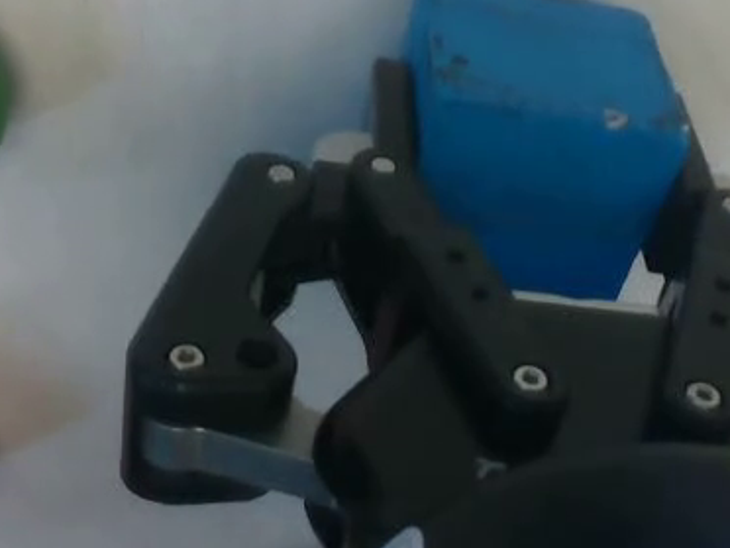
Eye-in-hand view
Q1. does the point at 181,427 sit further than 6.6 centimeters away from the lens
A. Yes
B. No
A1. A.

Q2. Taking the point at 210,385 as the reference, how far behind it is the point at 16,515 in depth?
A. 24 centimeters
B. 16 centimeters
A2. A.

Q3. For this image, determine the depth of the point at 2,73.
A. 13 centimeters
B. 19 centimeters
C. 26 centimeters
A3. C.

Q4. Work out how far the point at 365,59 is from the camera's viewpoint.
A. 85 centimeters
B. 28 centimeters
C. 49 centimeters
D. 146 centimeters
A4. B.

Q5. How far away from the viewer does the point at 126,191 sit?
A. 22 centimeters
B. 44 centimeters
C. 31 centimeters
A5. C.

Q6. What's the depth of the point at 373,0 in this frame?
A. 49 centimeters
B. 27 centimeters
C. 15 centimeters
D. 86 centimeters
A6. B.

